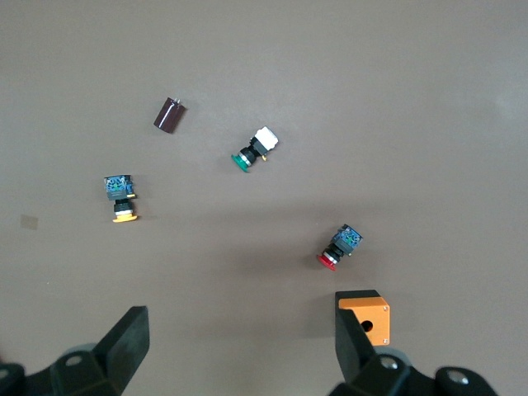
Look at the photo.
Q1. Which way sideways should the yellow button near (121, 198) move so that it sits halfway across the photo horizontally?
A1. right

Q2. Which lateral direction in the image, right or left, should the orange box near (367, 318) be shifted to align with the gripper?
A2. left

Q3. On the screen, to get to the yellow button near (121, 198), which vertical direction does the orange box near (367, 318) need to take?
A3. up

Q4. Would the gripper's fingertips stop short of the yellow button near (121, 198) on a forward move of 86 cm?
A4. no

